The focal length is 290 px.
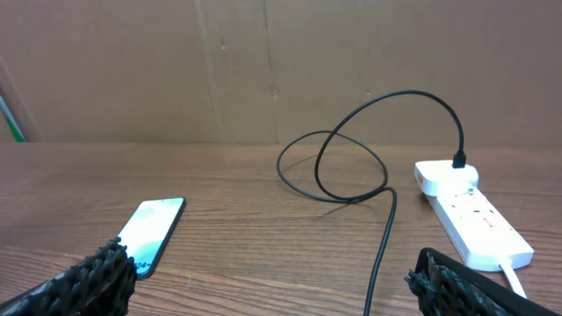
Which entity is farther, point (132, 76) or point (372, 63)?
point (132, 76)

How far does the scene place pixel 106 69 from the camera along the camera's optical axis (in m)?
0.70

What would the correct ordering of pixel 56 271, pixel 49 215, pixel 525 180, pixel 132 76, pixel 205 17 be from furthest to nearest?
pixel 132 76 → pixel 205 17 → pixel 49 215 → pixel 525 180 → pixel 56 271

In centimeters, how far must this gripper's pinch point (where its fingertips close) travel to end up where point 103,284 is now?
5.1

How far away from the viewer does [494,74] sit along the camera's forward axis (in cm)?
49.0

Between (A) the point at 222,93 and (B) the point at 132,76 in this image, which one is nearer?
(A) the point at 222,93

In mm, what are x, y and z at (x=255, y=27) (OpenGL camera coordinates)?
(-46, 253, -558)

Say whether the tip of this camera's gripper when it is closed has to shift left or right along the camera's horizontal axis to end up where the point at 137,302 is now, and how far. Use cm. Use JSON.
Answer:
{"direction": "left", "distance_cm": 15.1}

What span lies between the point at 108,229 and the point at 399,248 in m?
0.41

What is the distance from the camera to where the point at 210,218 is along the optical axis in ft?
1.39

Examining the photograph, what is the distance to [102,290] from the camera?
0.08 m

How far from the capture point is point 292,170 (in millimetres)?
532

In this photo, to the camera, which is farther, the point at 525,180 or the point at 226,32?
the point at 226,32

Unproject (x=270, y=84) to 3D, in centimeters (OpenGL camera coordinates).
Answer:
(-1.8, 15.2, -60.1)

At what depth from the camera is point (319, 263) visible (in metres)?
0.33

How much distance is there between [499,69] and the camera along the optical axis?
1.593 ft

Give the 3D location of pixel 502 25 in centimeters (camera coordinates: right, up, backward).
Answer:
(36.3, 21.3, -45.7)

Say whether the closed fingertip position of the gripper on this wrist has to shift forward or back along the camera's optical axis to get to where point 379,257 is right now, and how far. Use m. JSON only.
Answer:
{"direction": "forward", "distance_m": 0.219}

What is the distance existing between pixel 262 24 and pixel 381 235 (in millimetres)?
437

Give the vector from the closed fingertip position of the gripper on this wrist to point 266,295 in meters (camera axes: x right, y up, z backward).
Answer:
(-0.012, -0.109, -0.200)

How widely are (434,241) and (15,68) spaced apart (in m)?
1.08

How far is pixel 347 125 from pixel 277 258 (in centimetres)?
34.9

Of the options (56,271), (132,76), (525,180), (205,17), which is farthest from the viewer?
(132,76)

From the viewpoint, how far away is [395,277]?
0.30 metres

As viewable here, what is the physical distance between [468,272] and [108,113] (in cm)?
86.7

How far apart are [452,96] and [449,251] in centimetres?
32.4

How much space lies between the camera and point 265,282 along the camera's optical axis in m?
0.31
